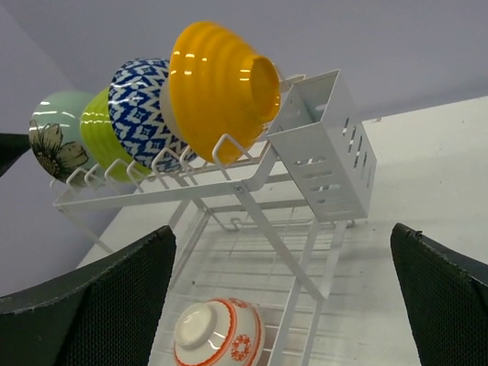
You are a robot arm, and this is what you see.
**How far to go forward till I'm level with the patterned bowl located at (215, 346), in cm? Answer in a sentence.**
In the gripper's forward direction, the gap from the tips to the patterned bowl located at (215, 346) measures 2.5 cm.

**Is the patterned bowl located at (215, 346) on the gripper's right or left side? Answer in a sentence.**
Horizontally, the patterned bowl located at (215, 346) is offset from the gripper to the left.

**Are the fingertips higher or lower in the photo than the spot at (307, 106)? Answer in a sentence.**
In the photo, the fingertips appear lower than the spot at (307, 106).

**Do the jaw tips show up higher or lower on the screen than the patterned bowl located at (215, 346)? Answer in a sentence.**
In the photo, the jaw tips appear higher than the patterned bowl located at (215, 346).

